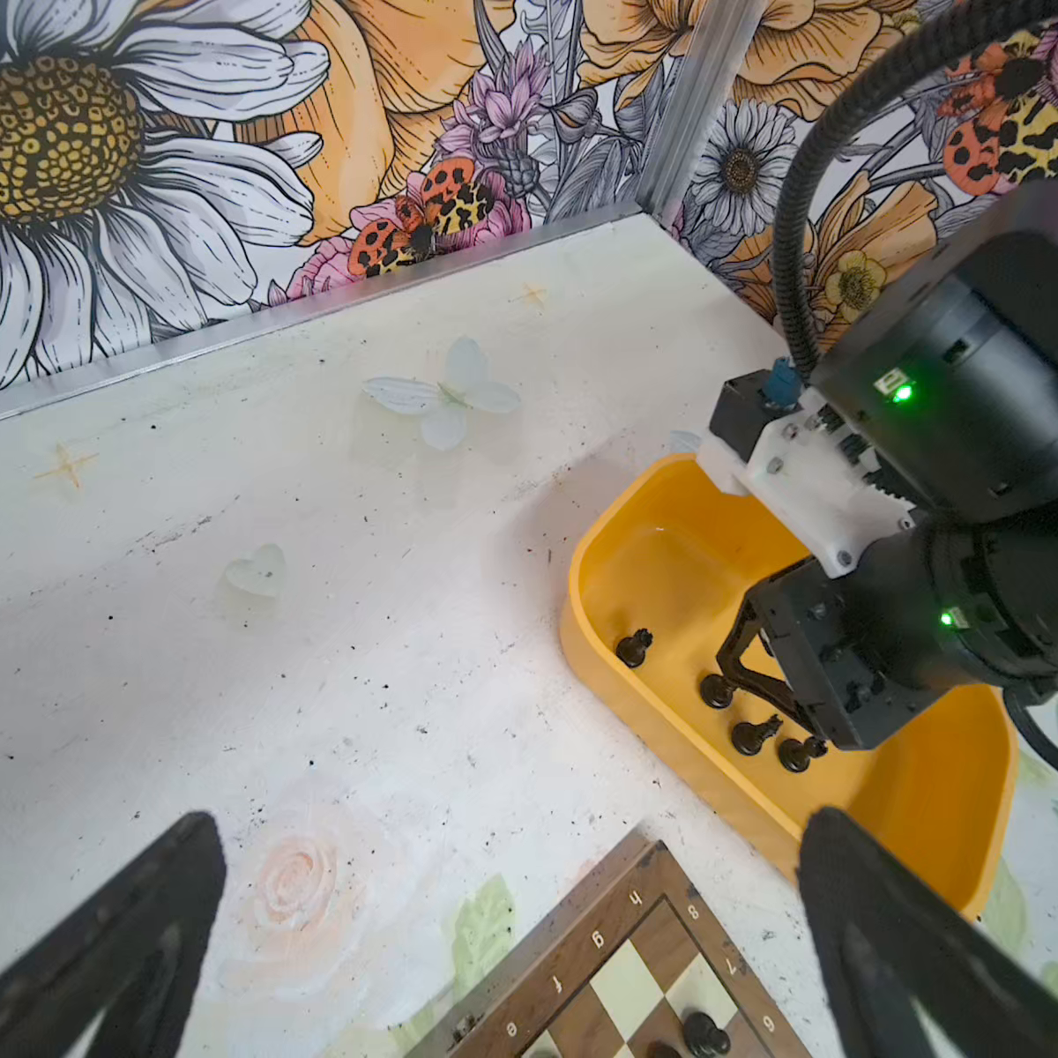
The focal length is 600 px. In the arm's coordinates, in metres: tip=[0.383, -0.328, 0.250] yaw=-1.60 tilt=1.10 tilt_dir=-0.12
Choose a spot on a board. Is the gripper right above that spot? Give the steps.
Board: at (633, 960)
Going straight down, the gripper lands at: (417, 933)
Gap right in the picture ~ 0.100 m
Gap up in the picture ~ -0.011 m
Picture right, in the arm's axes = (cos(yaw), sin(yaw)) = (cos(-1.60), sin(-1.60)) = (-0.029, -1.000)
Picture up, in the arm's axes = (-sin(yaw), cos(yaw)) = (1.000, -0.029)
Move = gap right * picture right + gap up * picture up = 0.100 * (-0.029, -1.000) + (-0.011) * (1.000, -0.029) = (-0.014, -0.100) m
New position = tip + move = (0.383, -0.328) + (-0.014, -0.100) = (0.369, -0.428) m
Length of the move = sqrt((-0.014)**2 + (-0.100)**2) = 0.101 m
Lined up (within 0.02 m)? 0.101 >= 0.02, so no
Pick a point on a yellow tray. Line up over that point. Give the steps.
Yellow tray: at (680, 545)
Going straight down, the gripper lands at: (417, 933)
Gap right in the picture ~ 0.166 m
Gap up in the picture ~ 0.215 m
Picture right, in the arm's axes = (cos(yaw), sin(yaw)) = (cos(-1.60), sin(-1.60)) = (-0.029, -1.000)
Picture up, in the arm's axes = (-sin(yaw), cos(yaw)) = (1.000, -0.029)
Move = gap right * picture right + gap up * picture up = 0.166 * (-0.029, -1.000) + 0.215 * (1.000, -0.029) = (0.210, -0.172) m
New position = tip + move = (0.383, -0.328) + (0.210, -0.172) = (0.593, -0.500) m
Length of the move = sqrt(0.210**2 + (-0.172)**2) = 0.271 m
Lined up before the move (within 0.02 m)? 0.271 >= 0.02, so no
